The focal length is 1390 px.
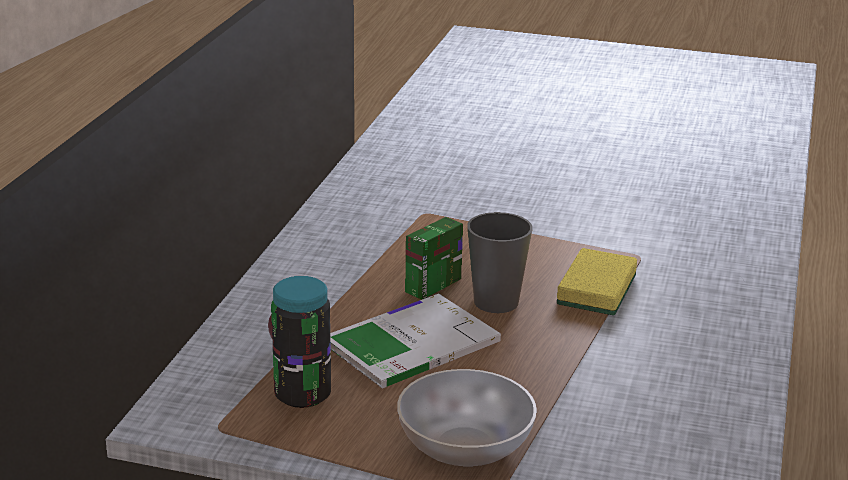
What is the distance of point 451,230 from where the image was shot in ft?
5.62

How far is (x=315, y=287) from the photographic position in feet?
4.79

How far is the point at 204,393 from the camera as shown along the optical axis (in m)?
1.53

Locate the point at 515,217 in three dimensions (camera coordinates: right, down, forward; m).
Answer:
(0.112, -0.027, 1.693)

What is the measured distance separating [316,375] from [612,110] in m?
0.99

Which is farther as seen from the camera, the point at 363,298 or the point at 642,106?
the point at 642,106

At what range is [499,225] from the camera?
67.04 inches

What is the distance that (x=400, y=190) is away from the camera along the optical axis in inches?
78.91

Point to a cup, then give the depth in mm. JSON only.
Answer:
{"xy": [498, 259], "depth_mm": 1644}

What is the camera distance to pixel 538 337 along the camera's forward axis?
1639 mm

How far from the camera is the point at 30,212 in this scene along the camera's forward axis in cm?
164.2

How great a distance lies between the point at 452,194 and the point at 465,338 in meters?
0.42

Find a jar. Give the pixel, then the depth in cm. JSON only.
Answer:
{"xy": [301, 341], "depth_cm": 145.4}

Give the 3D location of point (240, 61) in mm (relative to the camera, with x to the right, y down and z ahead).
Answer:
(-292, -284, 2207)

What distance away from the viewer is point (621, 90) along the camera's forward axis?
2382mm

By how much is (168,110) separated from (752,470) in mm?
987

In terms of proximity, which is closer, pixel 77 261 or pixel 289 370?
pixel 289 370

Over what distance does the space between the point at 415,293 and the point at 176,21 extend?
3490 mm
